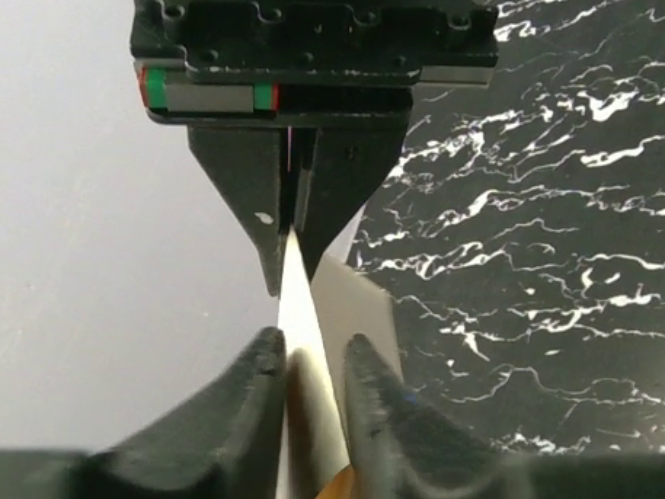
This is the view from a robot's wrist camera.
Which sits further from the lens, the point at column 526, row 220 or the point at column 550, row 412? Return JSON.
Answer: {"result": "point at column 526, row 220"}
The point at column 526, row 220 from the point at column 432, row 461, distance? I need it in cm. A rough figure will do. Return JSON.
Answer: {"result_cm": 50}
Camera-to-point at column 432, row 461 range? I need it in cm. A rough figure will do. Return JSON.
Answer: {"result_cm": 7}
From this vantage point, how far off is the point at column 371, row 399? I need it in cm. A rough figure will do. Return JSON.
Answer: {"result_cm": 10}
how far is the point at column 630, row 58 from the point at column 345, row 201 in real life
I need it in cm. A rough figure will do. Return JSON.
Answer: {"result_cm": 48}
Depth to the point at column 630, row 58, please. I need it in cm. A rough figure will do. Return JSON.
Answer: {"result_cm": 54}
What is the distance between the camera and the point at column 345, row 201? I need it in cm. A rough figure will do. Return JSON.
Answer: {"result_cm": 17}
